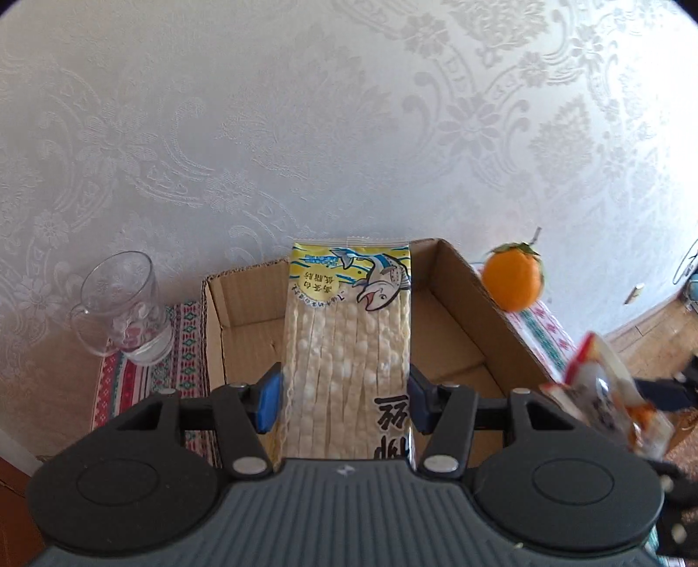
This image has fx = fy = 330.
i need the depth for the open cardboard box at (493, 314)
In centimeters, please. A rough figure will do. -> 28 centimeters.
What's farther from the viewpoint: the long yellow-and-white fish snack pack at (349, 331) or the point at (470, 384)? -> The point at (470, 384).
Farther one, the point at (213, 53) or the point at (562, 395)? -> The point at (213, 53).
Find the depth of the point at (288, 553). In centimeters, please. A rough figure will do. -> 4 centimeters.
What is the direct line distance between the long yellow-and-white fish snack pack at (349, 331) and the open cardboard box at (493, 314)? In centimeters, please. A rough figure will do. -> 19 centimeters.
